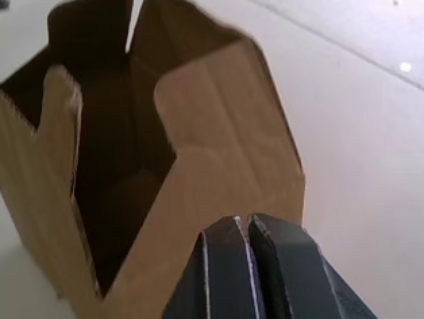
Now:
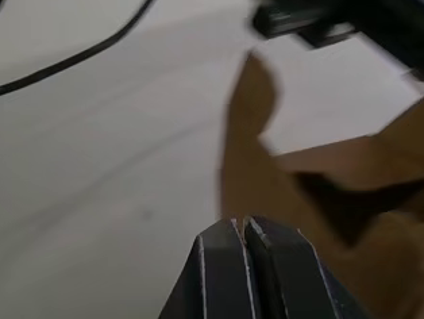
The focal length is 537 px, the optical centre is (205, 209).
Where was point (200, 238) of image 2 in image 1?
on the gripper
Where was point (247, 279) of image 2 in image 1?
on the gripper
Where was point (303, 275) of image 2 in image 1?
on the gripper
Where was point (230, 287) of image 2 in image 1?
on the gripper
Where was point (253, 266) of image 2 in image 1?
on the gripper
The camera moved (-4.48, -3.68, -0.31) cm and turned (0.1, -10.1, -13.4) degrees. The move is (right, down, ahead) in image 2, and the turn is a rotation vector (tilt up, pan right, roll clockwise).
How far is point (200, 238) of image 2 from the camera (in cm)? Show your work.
In image 1: it moves with the camera, so can't triangulate
Depth by eye ~ 8.1 cm
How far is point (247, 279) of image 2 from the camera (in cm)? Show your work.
In image 1: it moves with the camera, so can't triangulate
Depth by eye ~ 7.2 cm
